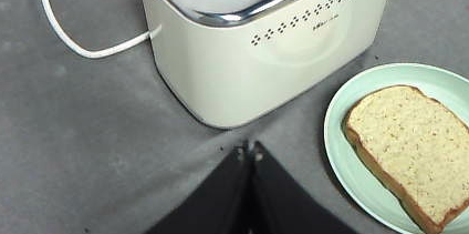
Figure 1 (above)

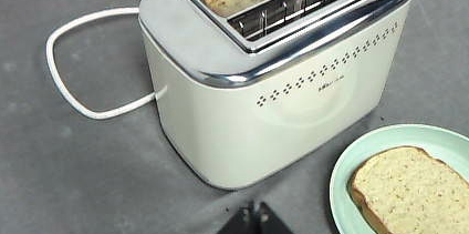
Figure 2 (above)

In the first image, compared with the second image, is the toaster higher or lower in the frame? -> higher
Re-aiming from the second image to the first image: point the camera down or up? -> down
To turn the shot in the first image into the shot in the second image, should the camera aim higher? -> yes
